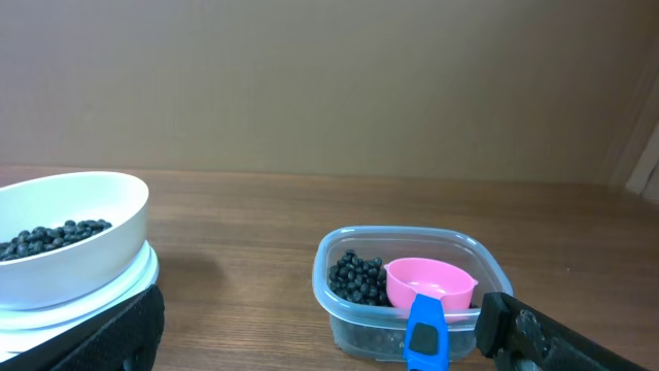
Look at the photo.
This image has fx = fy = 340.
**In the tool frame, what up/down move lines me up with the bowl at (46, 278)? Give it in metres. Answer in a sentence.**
The up/down move of the end effector in its own frame that lines it up with the bowl at (46, 278) is 0.099m down.

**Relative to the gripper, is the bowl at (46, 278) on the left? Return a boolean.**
true

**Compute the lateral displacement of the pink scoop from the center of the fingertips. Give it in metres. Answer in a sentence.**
The sideways correction needed to align the end effector with the pink scoop is 0.097m to the right.

